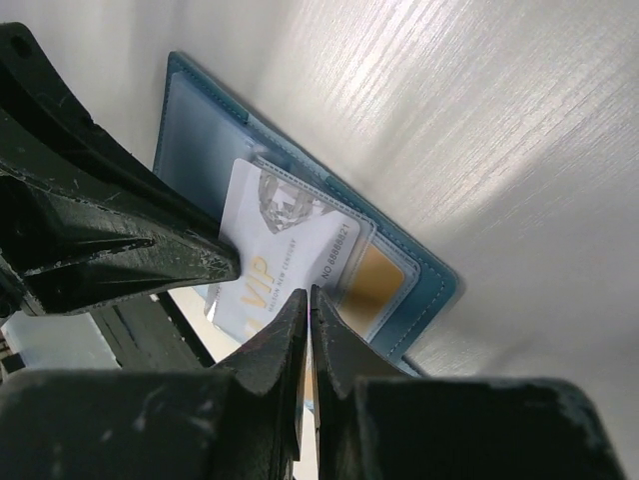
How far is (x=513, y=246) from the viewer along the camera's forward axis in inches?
4.19

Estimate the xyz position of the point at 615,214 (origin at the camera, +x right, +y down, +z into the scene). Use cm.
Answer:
(6.9, -0.7, 9.0)

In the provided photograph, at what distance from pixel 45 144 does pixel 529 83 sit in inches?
6.50

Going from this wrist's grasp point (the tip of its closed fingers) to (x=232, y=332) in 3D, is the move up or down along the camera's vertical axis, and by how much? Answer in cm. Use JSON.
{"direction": "down", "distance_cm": 2.3}

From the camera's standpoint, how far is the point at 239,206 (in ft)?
0.518

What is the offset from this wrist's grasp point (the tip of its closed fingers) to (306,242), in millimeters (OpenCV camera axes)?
(-1, -20, -4)

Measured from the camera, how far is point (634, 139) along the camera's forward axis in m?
0.084

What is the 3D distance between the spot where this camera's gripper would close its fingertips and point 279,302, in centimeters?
2.1

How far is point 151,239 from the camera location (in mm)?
150

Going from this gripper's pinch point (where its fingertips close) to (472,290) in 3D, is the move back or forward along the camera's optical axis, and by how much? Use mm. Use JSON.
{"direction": "back", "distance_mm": 32}

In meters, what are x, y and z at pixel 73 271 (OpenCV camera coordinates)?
(-0.102, 0.012, 0.161)

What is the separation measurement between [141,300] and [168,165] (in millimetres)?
124

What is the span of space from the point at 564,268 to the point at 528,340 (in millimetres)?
24

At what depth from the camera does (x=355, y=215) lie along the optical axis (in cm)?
13.1

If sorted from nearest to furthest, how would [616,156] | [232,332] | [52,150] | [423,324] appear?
[616,156]
[423,324]
[52,150]
[232,332]

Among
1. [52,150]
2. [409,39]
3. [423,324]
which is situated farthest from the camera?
[52,150]

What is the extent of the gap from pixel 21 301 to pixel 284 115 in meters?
0.126

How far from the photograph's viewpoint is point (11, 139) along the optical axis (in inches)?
4.94

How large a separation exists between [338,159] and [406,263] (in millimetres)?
43

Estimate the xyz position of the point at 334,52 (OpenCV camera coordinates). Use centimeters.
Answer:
(0.5, -6.1, 12.5)

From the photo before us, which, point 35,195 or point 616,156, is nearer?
point 616,156

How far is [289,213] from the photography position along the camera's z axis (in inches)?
5.74

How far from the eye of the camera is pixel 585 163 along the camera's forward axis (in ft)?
0.298

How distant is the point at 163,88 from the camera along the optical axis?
0.623 ft

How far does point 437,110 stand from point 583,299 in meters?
0.063

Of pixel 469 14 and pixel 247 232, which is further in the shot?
pixel 247 232

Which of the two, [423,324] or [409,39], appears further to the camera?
[423,324]
